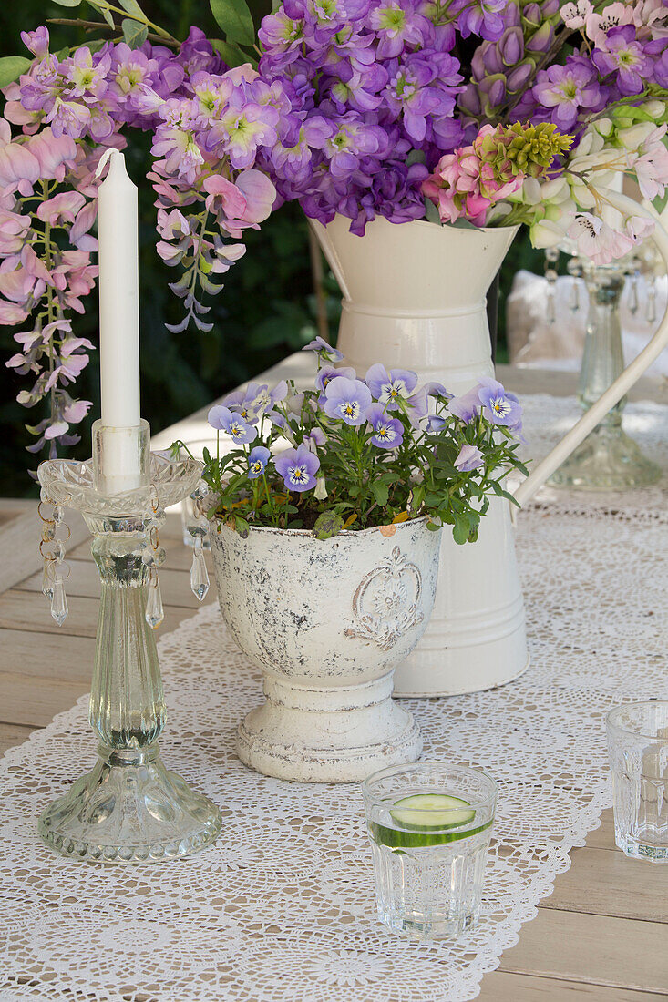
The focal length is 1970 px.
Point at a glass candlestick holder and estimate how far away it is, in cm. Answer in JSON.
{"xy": [126, 661], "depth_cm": 103.5}
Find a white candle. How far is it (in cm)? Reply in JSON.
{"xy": [118, 327], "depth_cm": 98.7}
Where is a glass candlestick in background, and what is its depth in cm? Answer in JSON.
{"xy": [595, 377], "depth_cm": 173.6}
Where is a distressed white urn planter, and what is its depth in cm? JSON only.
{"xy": [326, 642], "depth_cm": 108.5}
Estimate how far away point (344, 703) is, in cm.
112.0
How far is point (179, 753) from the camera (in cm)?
116.0
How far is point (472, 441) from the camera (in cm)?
109.1
